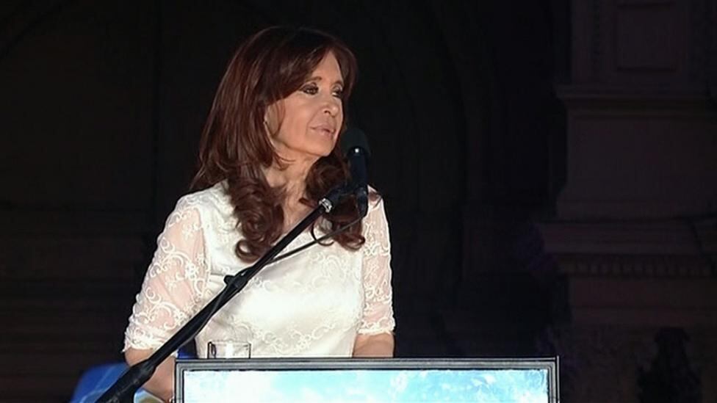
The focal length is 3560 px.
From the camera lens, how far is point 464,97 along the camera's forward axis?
14352 mm

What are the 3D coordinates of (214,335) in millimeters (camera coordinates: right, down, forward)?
(-222, 207, 5496)

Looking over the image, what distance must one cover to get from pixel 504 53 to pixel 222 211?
8808mm

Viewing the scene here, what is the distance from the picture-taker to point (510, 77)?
1434cm

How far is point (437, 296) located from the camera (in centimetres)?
1456

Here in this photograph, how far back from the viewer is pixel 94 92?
48.0 ft

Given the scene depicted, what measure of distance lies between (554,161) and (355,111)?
2.12 meters

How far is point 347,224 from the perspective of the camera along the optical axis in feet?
17.8

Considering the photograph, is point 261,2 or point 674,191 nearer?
point 674,191

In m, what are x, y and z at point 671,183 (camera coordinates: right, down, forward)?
(1.00, -0.06, 11.42)

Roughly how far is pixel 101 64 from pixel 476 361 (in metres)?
10.4

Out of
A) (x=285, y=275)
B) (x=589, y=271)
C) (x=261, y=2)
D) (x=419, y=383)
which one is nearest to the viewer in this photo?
(x=419, y=383)

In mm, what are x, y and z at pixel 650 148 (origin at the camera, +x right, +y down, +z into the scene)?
(936, -170, 11422)

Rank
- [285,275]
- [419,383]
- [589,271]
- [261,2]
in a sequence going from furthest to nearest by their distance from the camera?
[261,2], [589,271], [285,275], [419,383]

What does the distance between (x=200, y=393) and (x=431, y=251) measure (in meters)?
10.4

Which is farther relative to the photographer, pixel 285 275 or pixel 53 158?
pixel 53 158

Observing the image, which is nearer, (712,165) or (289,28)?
(289,28)

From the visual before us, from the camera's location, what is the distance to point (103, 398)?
14.8ft

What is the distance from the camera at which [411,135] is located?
48.1 ft

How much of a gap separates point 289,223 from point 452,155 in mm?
8927

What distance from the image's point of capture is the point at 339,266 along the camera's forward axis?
5637mm

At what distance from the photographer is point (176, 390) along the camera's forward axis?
426cm

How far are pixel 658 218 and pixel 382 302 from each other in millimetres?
5518
